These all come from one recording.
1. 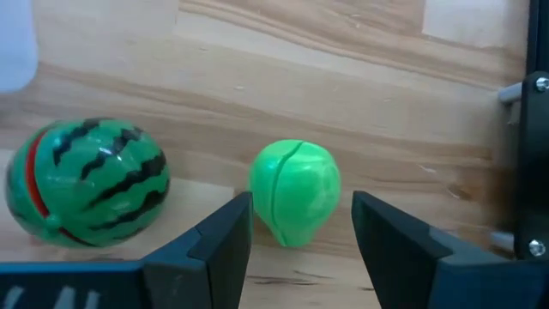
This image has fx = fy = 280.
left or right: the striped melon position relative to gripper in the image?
left
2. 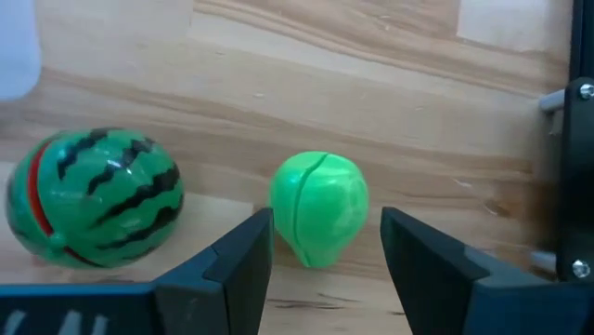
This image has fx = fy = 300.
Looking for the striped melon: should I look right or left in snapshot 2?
left
